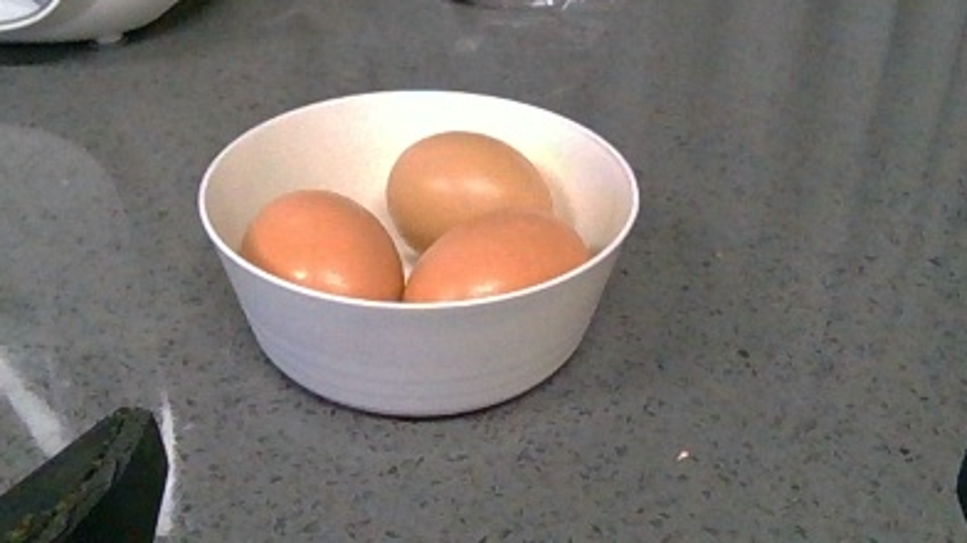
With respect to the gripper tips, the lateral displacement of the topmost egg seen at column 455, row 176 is 12 millimeters left.
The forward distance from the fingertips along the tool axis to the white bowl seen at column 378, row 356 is 109 millimeters.
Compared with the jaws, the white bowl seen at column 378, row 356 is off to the left.
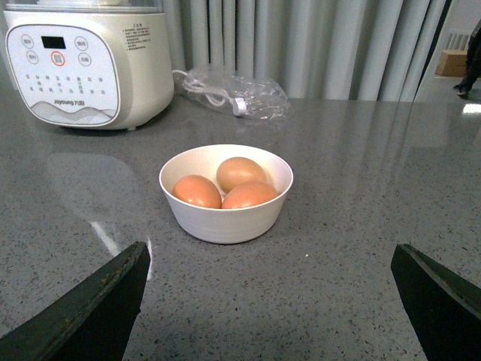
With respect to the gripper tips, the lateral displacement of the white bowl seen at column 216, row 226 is 28 millimeters left.
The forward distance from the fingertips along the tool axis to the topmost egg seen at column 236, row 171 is 180 millimeters.
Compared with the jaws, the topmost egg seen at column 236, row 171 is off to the left.
